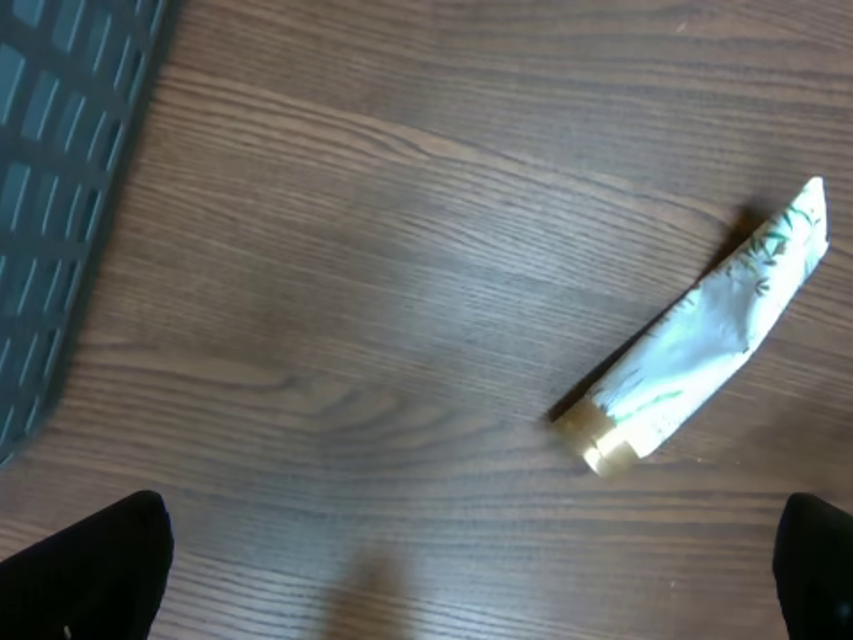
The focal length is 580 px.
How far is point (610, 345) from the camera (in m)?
0.365
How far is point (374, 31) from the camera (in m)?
0.343
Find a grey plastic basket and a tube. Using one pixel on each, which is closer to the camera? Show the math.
Grey plastic basket: at (25, 73), depth ≈ 21.4 cm
Tube: at (701, 344), depth ≈ 33.6 cm
Depths: 21.4 < 33.6
Answer: grey plastic basket
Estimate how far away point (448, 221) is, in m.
0.353
